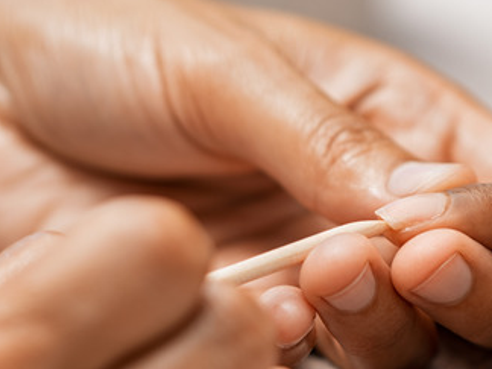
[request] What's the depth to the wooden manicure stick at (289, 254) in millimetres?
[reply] 273 mm.
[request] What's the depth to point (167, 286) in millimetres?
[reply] 224 mm.
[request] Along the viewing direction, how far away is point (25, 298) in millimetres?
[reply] 218 mm.
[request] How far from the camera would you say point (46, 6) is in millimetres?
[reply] 374 mm.
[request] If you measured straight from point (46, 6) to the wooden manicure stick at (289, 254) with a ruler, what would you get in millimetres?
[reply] 137 mm.
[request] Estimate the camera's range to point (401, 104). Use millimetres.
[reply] 374 mm.
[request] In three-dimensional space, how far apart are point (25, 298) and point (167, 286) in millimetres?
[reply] 21 mm.
